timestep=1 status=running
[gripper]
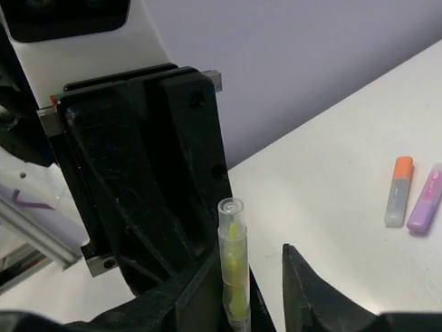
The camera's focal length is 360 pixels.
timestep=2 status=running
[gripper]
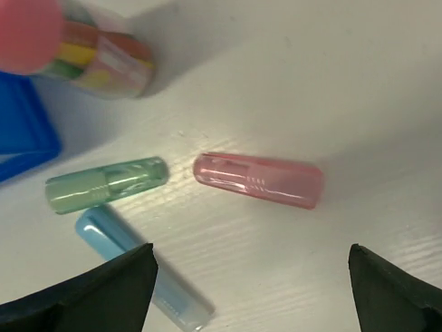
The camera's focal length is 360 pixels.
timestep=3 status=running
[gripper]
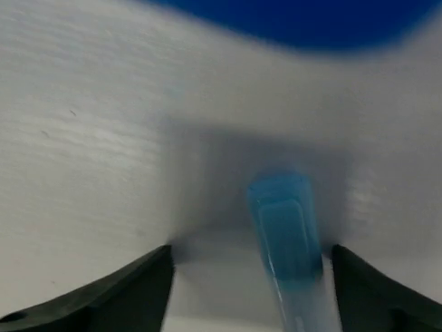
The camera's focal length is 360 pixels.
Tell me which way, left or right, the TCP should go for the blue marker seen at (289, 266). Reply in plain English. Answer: From what I can see, right.
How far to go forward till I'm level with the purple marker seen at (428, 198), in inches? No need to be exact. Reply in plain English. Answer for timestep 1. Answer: That'd be 9 in.
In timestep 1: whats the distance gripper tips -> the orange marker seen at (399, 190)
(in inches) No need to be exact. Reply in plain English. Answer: Around 15 in to the orange marker seen at (399, 190).
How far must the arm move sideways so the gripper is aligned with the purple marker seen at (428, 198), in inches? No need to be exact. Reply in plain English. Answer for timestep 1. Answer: My estimate is 8 in to the right.
